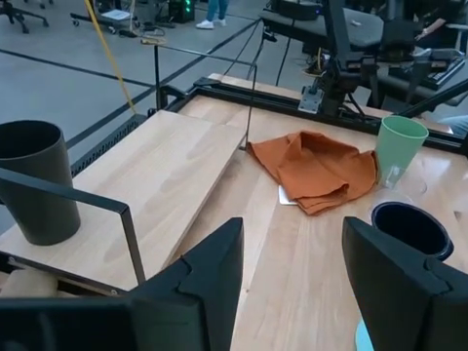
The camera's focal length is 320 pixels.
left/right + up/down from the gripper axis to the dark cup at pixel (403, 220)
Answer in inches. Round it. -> It's 7 inches to the right and 6 inches down in the gripper's frame.
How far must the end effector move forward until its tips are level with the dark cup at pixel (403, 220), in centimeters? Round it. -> Approx. 31 centimeters.
